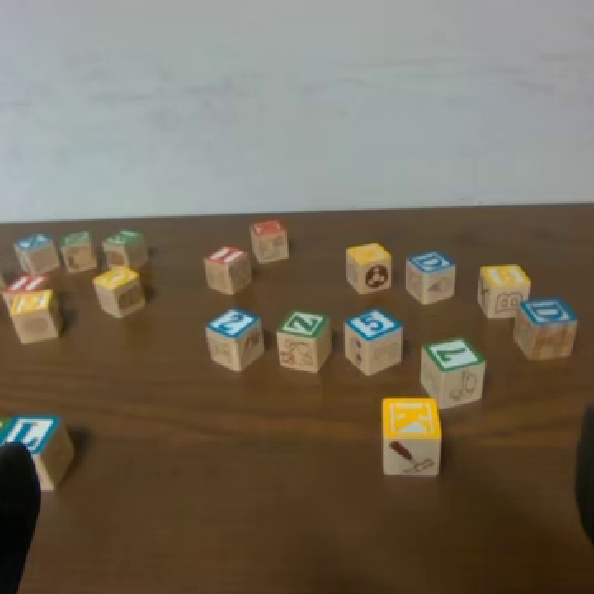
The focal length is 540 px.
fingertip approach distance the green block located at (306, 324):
26.0 centimetres
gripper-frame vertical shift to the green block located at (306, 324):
down by 10.3 centimetres
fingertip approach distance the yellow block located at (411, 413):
16.6 centimetres
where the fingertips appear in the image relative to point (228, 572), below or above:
above
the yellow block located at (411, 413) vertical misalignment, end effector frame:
down by 10.8 centimetres
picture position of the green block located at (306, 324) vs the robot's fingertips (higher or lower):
higher
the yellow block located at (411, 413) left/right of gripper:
right
